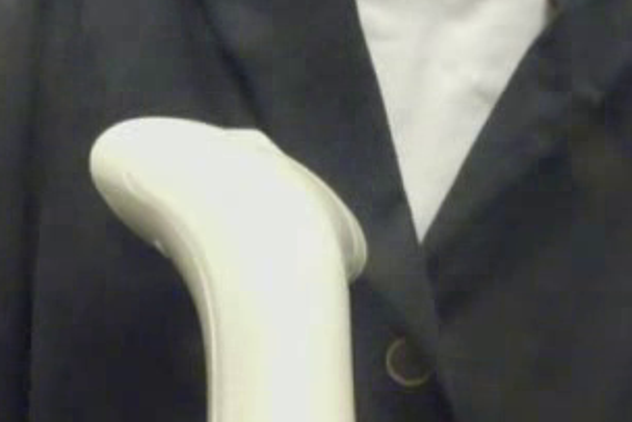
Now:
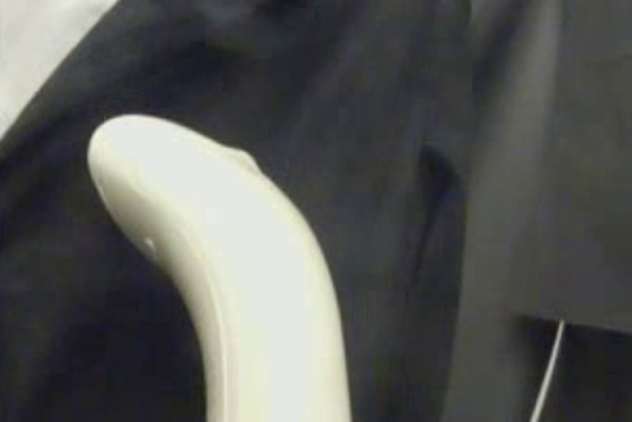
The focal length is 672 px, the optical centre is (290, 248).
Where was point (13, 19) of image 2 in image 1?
[403, 104]
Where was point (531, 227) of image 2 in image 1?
out of view
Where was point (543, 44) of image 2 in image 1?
out of view
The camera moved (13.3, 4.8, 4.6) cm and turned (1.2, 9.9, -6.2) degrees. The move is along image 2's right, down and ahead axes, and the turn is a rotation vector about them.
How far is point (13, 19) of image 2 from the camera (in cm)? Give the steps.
Match in image 1: (403, 104)
Lens distortion: too large to triangulate
Estimated depth ≈ 26.3 cm
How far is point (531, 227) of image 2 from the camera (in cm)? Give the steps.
Match in image 1: out of view, so can't triangulate
Estimated depth ≈ 85.1 cm
